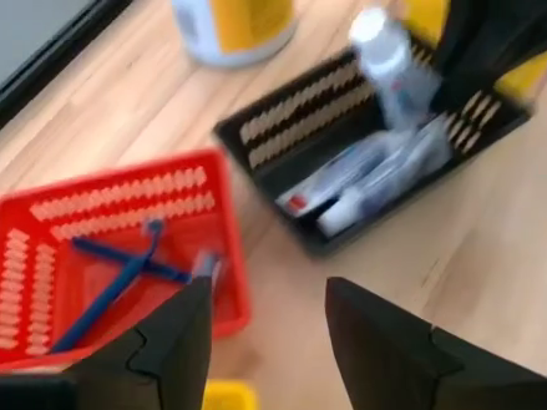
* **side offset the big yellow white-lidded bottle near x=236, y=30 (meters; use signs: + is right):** -0.010
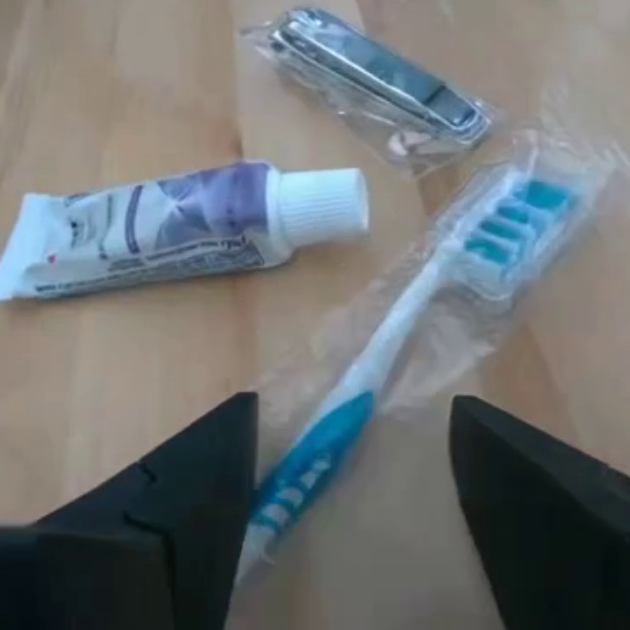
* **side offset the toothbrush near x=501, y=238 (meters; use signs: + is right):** 0.029
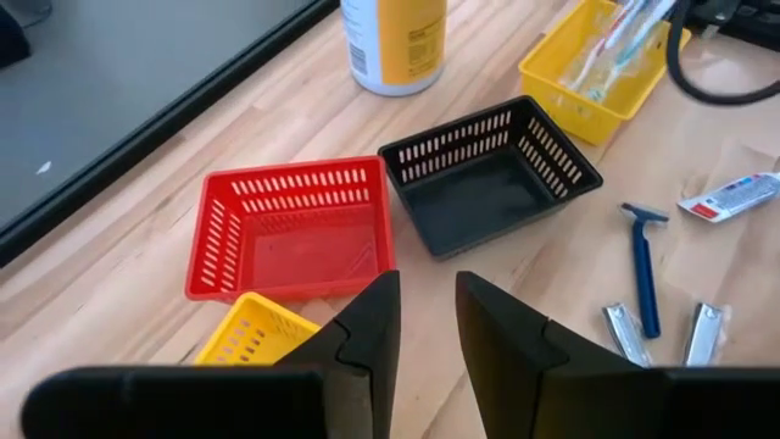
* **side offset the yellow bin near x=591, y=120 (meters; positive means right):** 0.178
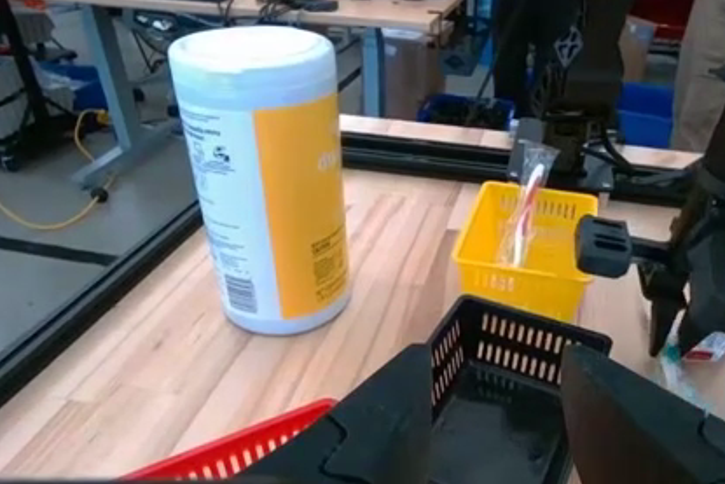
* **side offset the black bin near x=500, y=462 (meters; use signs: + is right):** 0.023
